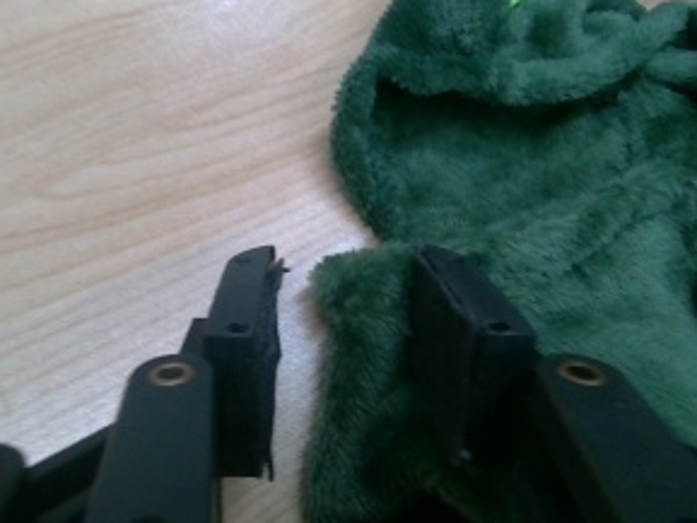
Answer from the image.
1. How far away from the viewer does pixel (133, 20) sit in cm? Number only.
13.6
2. Depth reading at pixel (1, 406) in cm? Number only.
9.4
3. Range to pixel (403, 184) in cm? Number only.
11.6
4. distance pixel (112, 379) and pixel (457, 413)
Answer in cm. Number only.
6.8
5. Report the depth value at pixel (112, 379). Answer in cm. Number only.
10.1
6. At what distance from the camera does pixel (394, 386) appear in cm? Number only.
8.7
7. How far is pixel (437, 333) to pixel (394, 386) in cm? Number only.
1.3
